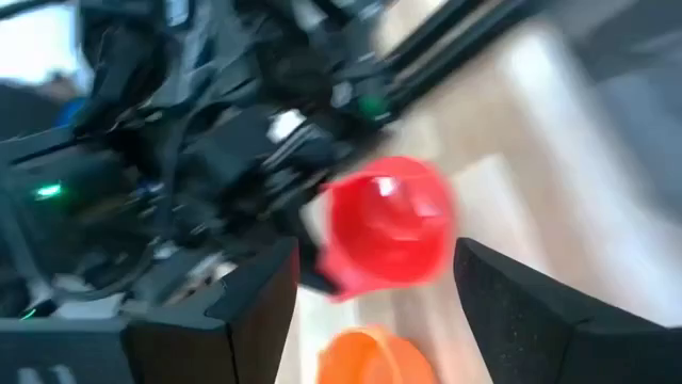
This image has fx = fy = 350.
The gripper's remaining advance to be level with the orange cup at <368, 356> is 130 mm.
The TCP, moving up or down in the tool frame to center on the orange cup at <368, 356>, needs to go 177 mm down.
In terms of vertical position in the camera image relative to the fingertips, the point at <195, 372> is further down.
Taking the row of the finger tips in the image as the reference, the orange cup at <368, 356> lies below it.
